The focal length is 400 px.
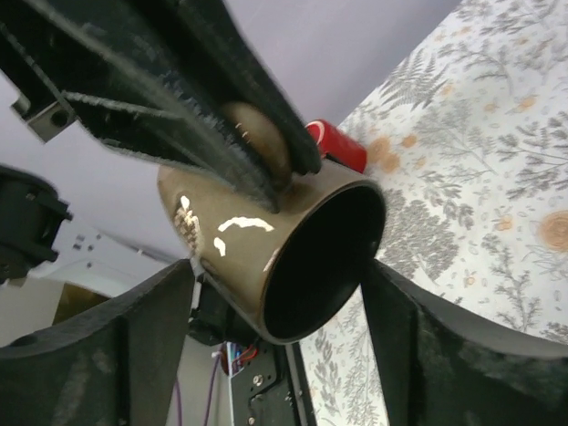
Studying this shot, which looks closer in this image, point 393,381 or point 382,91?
point 393,381

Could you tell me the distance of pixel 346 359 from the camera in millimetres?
471

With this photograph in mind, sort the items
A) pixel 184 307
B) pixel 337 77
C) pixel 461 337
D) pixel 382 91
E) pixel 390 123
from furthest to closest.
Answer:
pixel 337 77
pixel 382 91
pixel 390 123
pixel 184 307
pixel 461 337

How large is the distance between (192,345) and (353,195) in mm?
695

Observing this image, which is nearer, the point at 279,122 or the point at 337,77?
the point at 279,122

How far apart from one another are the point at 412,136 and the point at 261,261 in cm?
47.6

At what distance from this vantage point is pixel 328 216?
150 millimetres

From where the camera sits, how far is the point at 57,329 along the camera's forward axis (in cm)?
8.2

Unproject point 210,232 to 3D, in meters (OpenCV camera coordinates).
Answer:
(-0.025, 0.006, 0.132)

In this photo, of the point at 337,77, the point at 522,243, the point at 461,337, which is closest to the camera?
the point at 461,337

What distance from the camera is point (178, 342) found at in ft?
0.41

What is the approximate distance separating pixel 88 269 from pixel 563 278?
1.492 ft

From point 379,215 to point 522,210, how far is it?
317 mm

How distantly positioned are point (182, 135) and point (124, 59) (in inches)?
1.13

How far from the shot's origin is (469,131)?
1.544 feet

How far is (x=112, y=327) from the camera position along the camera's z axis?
0.268ft

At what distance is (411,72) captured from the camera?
595 mm

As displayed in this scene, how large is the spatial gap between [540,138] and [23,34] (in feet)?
1.46

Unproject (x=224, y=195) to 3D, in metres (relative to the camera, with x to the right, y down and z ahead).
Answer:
(-0.020, -0.006, 0.133)

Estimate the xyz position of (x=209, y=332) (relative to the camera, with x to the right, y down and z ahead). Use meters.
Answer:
(-0.105, 0.167, 0.549)

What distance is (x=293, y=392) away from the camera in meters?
0.52

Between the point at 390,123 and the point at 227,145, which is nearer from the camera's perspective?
the point at 227,145

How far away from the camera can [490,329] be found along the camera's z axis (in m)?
0.08
